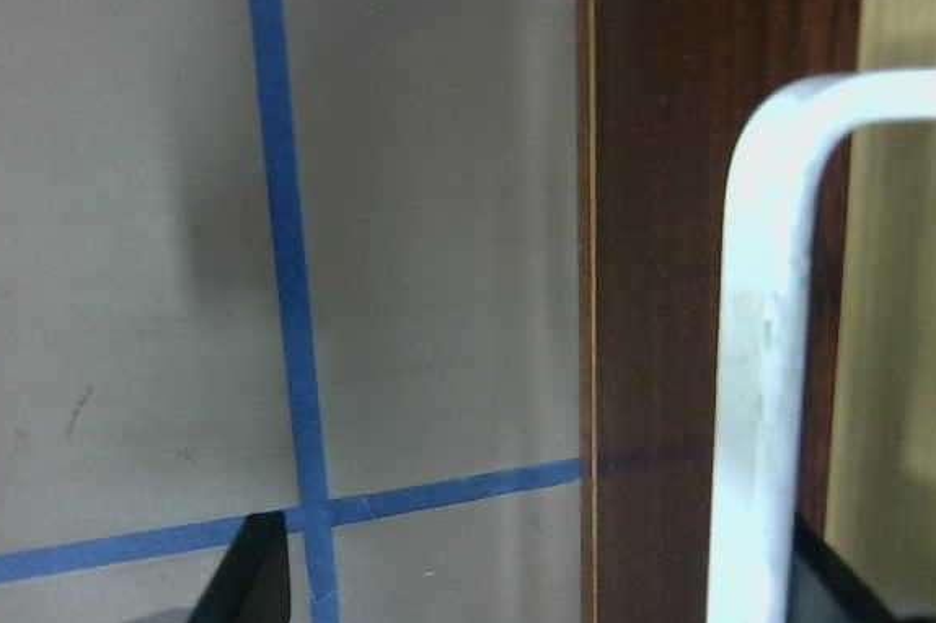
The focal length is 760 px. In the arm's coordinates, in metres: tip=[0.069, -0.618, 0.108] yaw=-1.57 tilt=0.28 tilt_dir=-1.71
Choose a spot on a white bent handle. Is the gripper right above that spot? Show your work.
White bent handle: pixel (791, 136)
Spot straight below the gripper: (403, 372)
Offset right in the image ≈ 0.038 m
Offset up in the image ≈ 0.080 m
Image right, in the arm's axes = (cos(yaw), sin(yaw)) = (cos(-1.57), sin(-1.57)) = (0.001, -1.000)
Image up, in the arm's axes = (-sin(yaw), cos(yaw)) = (1.000, 0.001)
Move = offset right × image right + offset up × image up = 0.038 × (0.001, -1.000) + 0.080 × (1.000, 0.001) = (0.080, -0.038) m
New position = tip + move = (0.069, -0.618) + (0.080, -0.038) = (0.149, -0.656) m
Length of the move = √(0.080² + (-0.038)²) = 0.089 m
Lined up (within 0.02 m)? 0.089 ≥ 0.02, so no
